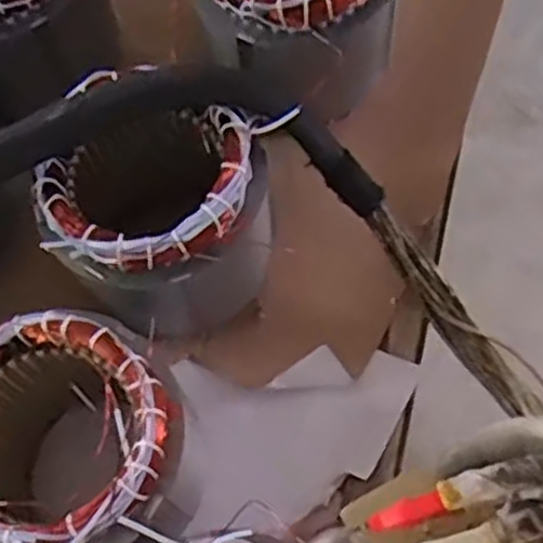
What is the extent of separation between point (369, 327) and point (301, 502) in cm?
14.5

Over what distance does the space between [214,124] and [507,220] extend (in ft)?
4.098

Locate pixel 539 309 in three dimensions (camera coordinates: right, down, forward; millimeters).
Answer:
(510, 74, 1533)

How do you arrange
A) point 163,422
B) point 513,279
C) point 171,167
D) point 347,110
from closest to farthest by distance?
point 163,422 → point 347,110 → point 171,167 → point 513,279

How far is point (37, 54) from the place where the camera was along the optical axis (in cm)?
64.7

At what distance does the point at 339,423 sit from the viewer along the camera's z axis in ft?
1.921

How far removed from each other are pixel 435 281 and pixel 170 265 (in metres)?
0.204

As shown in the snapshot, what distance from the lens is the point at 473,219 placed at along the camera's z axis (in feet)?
5.452

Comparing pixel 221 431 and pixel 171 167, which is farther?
pixel 171 167

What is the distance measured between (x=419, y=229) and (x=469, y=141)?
1152 millimetres

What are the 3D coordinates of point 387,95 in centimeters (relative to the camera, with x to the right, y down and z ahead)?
(9.8, -14.8, 68.3)

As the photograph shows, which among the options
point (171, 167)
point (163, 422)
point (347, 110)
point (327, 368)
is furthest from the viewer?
point (171, 167)

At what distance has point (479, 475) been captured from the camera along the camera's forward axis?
0.374 meters

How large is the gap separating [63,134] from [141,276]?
117mm

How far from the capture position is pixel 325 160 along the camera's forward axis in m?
0.556

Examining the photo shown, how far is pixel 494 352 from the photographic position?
582mm

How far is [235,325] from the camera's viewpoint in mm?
629

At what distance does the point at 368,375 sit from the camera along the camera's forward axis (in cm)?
59.9

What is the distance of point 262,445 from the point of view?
0.591 metres

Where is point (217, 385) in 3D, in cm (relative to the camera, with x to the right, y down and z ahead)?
(-4.1, 8.7, 60.4)

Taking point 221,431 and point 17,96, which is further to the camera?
point 17,96

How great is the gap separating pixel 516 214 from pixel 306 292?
1.154 meters

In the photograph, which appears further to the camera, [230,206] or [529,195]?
[529,195]
